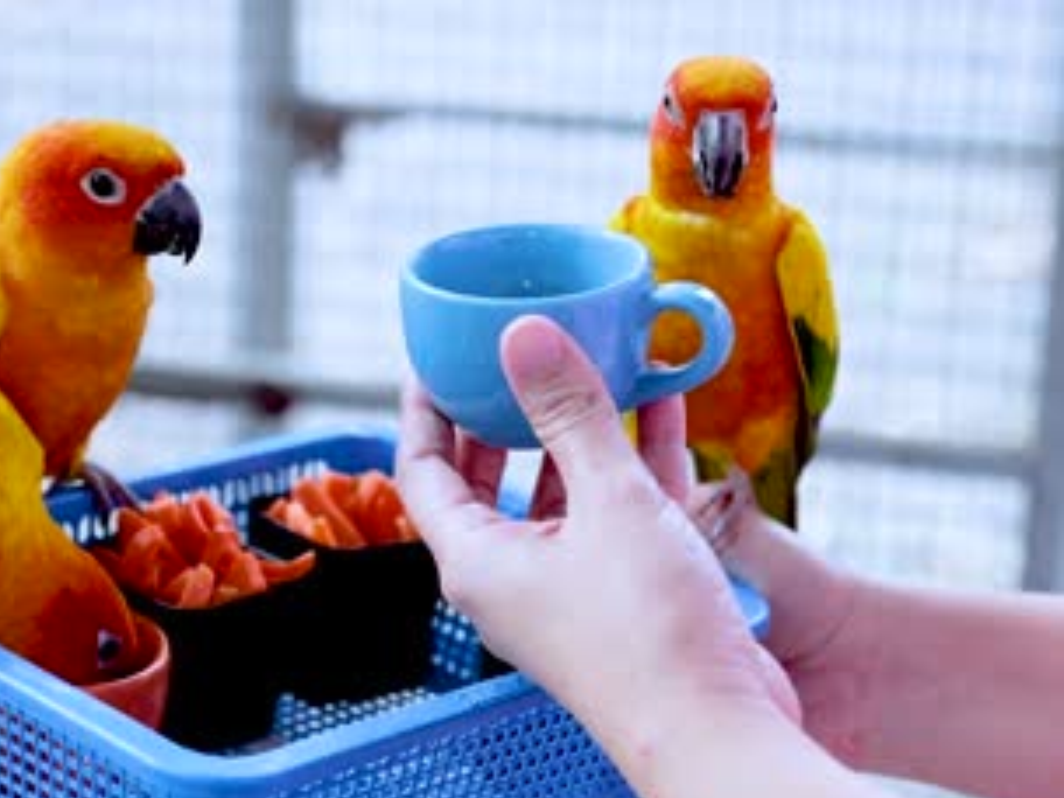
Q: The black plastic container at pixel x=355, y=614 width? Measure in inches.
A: 2.9 inches
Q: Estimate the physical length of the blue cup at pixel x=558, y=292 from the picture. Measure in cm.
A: 9.1 centimetres
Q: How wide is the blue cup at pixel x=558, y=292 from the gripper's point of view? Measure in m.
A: 0.062 metres
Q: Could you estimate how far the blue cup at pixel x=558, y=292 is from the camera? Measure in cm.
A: 103.5 centimetres
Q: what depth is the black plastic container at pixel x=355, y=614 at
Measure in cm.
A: 110.5 centimetres
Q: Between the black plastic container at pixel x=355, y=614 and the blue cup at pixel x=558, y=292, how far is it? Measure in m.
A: 0.132 metres
